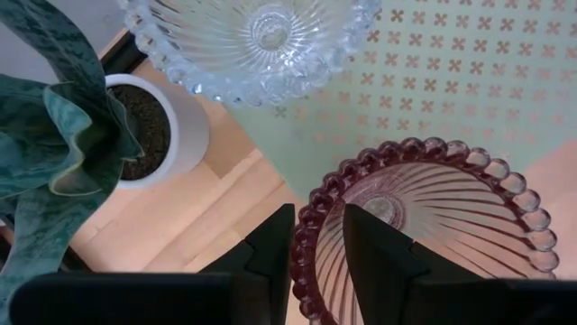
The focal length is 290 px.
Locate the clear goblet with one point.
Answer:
(253, 37)

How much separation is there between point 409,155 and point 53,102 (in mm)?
129

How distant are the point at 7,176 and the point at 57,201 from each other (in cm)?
2.6

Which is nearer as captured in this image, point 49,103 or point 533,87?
point 49,103

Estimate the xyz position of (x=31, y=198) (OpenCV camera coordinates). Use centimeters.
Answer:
(-14.9, 1.9, 16.6)

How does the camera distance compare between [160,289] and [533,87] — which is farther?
[533,87]

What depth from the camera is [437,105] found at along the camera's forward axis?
0.519 ft

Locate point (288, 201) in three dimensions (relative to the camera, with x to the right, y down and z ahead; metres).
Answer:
(-0.003, 0.038, 0.309)

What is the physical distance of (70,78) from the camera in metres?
0.16

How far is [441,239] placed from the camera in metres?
0.12

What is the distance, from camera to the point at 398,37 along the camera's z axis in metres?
0.16

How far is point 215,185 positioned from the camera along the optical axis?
0.31 metres

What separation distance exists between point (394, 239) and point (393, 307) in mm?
17

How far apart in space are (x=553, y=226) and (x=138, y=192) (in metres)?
0.44

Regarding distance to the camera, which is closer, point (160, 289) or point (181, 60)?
point (160, 289)

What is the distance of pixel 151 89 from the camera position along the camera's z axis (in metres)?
0.23

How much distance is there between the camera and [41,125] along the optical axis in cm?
16.2

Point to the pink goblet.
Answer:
(433, 227)

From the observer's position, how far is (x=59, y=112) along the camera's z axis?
0.10m
